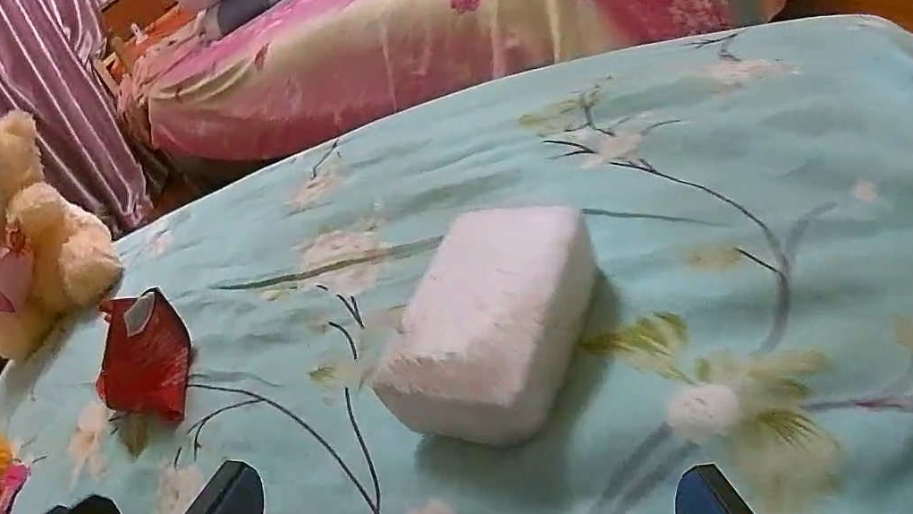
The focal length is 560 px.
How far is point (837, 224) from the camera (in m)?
0.15
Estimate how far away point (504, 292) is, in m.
0.15
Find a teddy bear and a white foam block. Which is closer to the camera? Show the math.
Teddy bear: at (48, 259), depth ≈ 39.0 cm
White foam block: at (480, 351), depth ≈ 14.1 cm
Compare the depths: 14.1 < 39.0
Closer to the camera: white foam block
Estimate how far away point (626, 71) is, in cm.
25.6
